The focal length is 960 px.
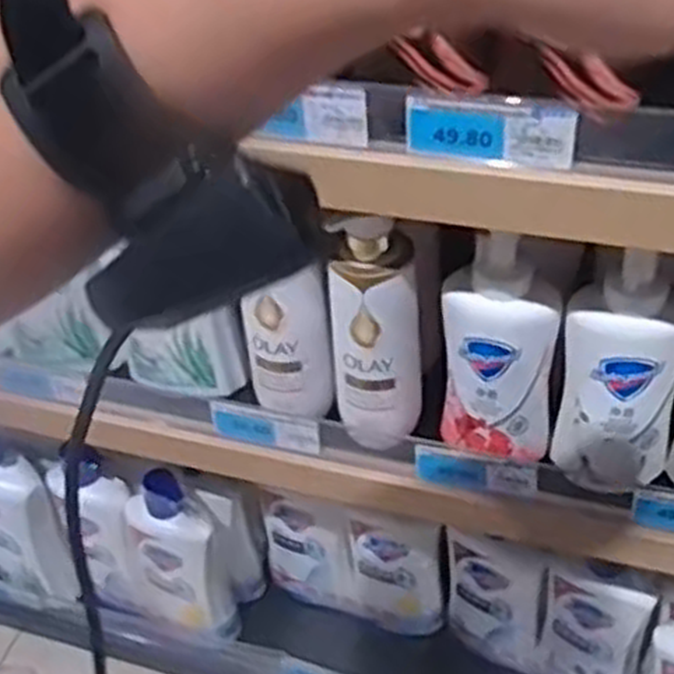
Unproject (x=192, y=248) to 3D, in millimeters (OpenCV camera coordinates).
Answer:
(-40, -25, 267)

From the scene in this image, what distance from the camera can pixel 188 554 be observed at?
39.30 inches

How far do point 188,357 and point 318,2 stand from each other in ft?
2.10

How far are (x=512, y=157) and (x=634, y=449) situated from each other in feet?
0.95

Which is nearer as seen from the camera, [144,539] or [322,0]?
[322,0]

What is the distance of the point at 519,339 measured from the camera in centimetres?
70.6

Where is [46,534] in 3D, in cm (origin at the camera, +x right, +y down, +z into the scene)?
(-33.7, 23.0, 110.6)

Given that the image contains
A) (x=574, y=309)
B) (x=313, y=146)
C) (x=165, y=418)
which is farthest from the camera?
(x=165, y=418)

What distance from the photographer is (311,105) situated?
585mm

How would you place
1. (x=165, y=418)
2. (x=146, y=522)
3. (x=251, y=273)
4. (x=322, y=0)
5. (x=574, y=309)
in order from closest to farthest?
(x=322, y=0) → (x=251, y=273) → (x=574, y=309) → (x=165, y=418) → (x=146, y=522)

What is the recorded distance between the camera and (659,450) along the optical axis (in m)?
0.76

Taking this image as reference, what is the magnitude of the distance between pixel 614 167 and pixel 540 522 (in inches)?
14.26

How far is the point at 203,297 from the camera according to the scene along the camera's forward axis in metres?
0.28

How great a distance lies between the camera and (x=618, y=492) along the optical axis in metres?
0.74

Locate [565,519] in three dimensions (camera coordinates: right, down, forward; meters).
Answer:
(0.188, 0.150, 0.782)

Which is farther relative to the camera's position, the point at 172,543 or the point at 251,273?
the point at 172,543

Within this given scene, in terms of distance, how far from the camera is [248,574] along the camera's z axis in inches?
44.51

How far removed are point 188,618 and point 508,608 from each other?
14.48 inches

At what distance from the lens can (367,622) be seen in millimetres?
1145

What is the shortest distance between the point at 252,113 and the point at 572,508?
58.0 centimetres

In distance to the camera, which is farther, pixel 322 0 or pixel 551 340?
pixel 551 340

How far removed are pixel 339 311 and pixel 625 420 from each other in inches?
9.18

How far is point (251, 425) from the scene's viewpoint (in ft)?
2.73
